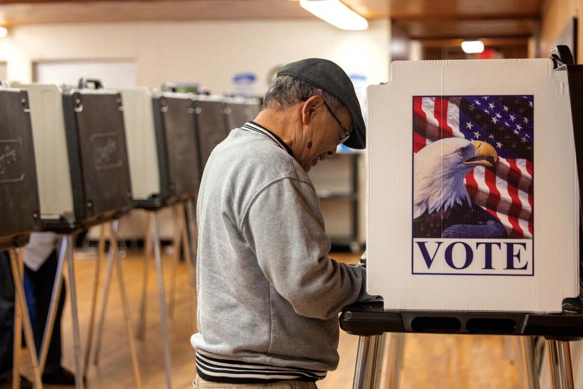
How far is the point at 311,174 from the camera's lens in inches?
308

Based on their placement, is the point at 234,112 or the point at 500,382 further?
the point at 234,112

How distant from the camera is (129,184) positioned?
326 centimetres

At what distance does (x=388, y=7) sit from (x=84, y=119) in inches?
171

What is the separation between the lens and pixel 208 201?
4.63ft

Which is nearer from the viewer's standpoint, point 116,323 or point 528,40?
point 116,323

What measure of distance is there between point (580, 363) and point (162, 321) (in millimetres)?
1961

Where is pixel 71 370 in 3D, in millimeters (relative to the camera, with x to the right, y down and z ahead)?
(-1165, 929, 3961)

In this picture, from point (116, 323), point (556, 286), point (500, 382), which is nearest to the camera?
point (556, 286)

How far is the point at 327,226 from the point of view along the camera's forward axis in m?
7.86

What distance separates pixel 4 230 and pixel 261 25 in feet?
19.3

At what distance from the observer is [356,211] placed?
765cm

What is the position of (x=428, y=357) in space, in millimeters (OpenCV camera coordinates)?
(777, 923, 4254)

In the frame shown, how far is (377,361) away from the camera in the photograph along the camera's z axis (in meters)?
1.58

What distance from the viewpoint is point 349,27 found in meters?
7.42

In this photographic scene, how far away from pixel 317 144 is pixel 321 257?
0.25 metres

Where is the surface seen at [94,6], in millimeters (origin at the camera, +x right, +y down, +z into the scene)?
(-1750, -1671, 6664)

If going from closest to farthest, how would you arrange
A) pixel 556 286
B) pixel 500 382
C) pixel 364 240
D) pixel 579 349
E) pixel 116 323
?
1. pixel 556 286
2. pixel 579 349
3. pixel 500 382
4. pixel 116 323
5. pixel 364 240

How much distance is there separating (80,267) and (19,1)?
2.49m

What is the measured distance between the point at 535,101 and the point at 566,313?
14.6 inches

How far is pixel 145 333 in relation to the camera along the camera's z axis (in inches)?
185

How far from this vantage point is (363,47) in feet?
24.9
